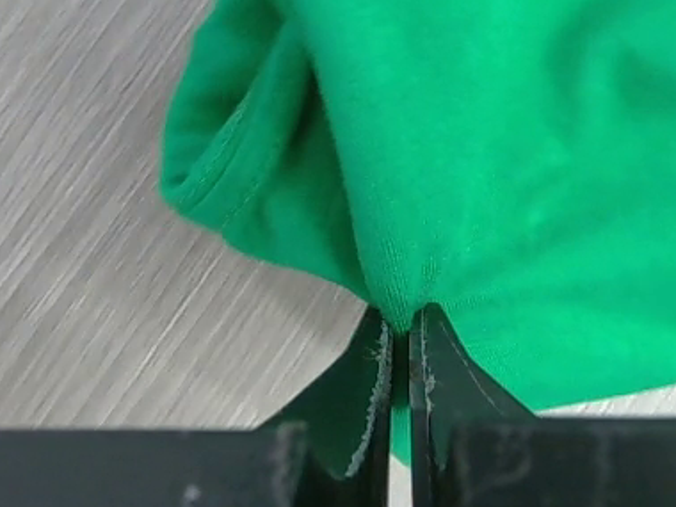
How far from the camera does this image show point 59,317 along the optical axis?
0.314 meters

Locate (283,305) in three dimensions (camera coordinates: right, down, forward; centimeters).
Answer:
(-2.3, 2.3, 31.9)

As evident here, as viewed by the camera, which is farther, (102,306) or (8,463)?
(102,306)

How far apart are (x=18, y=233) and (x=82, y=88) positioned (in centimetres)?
6.7

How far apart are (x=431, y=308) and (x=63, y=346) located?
224mm

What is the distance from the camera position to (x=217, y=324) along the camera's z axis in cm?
31.8

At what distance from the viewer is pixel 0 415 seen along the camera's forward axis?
1.039 feet

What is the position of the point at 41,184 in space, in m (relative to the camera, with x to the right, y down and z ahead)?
(-0.123, -0.029, 0.308)

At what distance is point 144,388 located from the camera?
319mm

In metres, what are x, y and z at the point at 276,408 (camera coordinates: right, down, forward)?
(-0.027, 0.070, 0.323)

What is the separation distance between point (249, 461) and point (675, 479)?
20mm

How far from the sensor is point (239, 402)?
322mm

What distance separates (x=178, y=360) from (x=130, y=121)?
4.13 inches

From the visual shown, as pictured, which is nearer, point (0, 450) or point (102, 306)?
point (0, 450)

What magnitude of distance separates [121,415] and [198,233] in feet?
0.282

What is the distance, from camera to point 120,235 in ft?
1.022

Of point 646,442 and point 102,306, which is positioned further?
point 102,306

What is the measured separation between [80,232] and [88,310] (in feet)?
0.111

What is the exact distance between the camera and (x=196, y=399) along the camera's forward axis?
0.321 metres

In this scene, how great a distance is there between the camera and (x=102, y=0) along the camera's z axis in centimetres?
30.1

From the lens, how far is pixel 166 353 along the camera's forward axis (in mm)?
318
